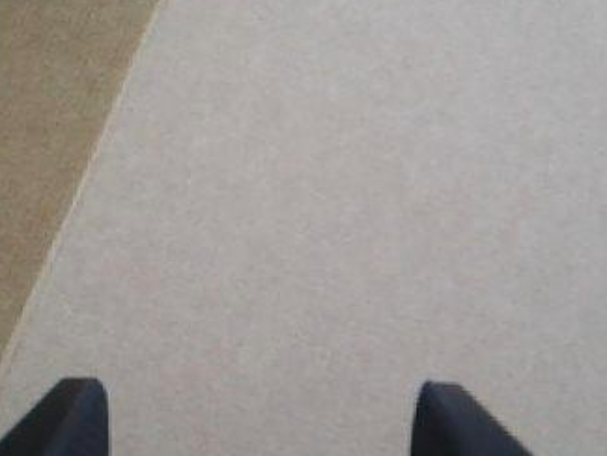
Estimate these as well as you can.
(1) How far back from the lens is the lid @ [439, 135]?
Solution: 32cm
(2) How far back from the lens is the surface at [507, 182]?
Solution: 32cm
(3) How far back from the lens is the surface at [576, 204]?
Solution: 31cm
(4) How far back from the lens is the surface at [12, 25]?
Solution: 35cm
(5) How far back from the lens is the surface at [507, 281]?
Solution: 30cm
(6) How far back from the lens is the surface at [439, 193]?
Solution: 32cm
